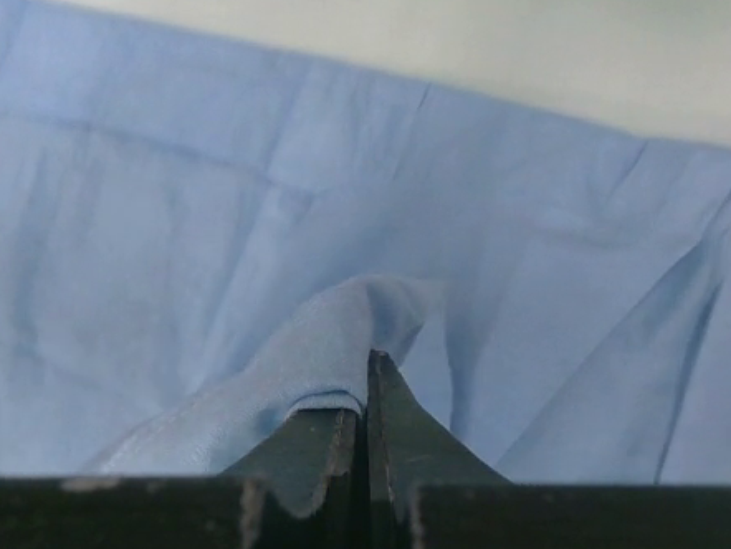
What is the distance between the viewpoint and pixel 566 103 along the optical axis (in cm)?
39.5

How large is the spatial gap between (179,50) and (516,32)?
24.3 centimetres

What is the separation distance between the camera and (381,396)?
4.25 inches

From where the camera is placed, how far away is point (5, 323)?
0.482 metres

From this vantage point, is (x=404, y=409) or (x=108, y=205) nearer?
(x=404, y=409)

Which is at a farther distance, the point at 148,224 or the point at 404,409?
the point at 148,224

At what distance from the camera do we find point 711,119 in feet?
1.218

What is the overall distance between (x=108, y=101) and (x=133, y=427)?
0.242 m

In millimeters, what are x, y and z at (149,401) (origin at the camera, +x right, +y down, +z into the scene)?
(-145, 85, 433)

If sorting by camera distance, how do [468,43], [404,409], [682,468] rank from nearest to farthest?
[404,409] < [682,468] < [468,43]

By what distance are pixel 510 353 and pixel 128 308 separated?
0.863 ft

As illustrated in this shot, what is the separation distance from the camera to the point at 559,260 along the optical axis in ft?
1.206

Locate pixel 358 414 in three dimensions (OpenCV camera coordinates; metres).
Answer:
(-0.001, 0.022, 0.101)

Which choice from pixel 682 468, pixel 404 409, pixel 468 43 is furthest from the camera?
pixel 468 43

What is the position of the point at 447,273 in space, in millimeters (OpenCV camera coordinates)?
(49, 0, 391)

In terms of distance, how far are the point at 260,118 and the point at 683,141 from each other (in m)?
0.268

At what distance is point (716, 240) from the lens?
34.4 centimetres

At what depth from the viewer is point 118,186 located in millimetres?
473

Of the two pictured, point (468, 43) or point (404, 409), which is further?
point (468, 43)

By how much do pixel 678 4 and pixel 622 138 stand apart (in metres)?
0.094

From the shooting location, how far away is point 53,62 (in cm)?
50.9

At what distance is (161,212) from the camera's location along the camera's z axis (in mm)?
458

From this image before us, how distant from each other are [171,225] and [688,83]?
1.129ft
